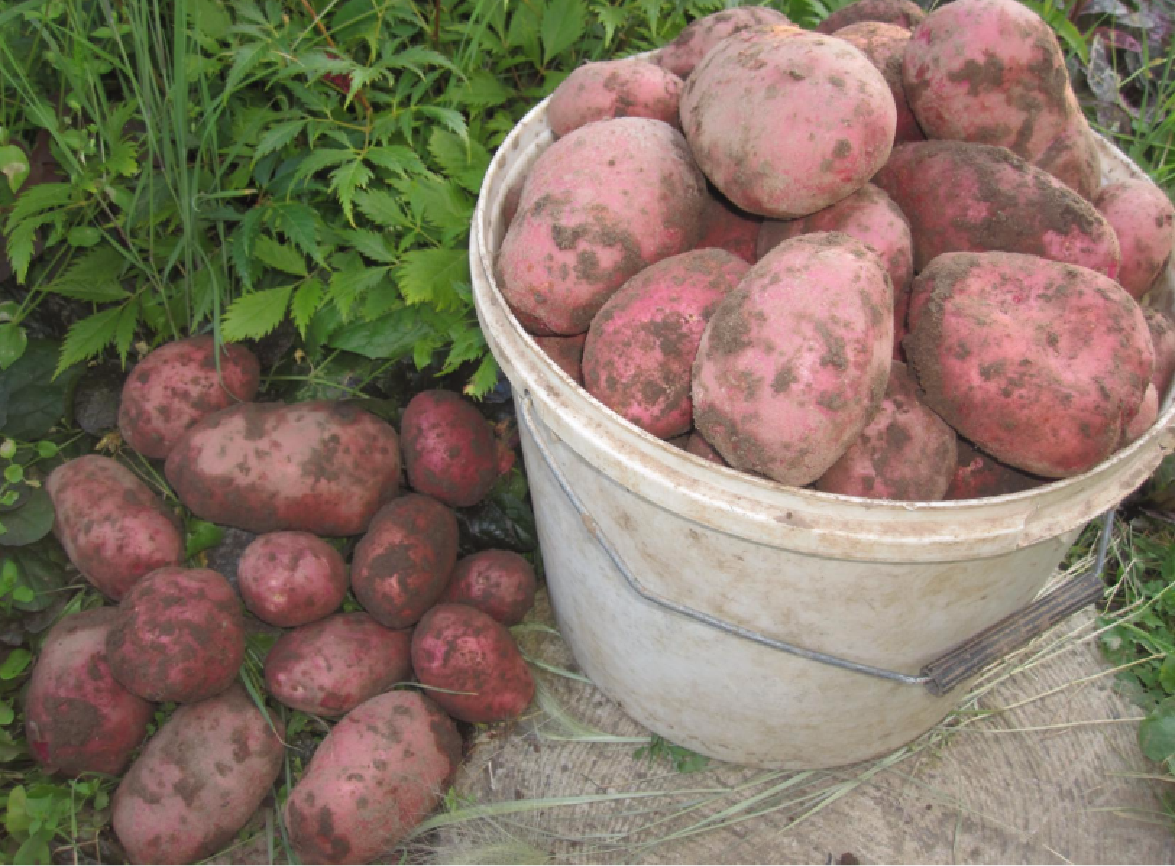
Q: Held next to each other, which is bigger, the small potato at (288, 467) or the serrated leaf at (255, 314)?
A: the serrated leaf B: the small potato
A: B: the small potato
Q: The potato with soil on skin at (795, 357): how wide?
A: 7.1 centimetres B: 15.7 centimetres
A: A: 7.1 centimetres
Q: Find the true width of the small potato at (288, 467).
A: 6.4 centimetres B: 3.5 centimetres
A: A: 6.4 centimetres
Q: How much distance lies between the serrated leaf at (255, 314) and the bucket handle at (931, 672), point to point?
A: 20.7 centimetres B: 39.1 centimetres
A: B: 39.1 centimetres
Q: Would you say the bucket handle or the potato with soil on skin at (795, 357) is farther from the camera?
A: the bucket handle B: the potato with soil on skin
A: A: the bucket handle
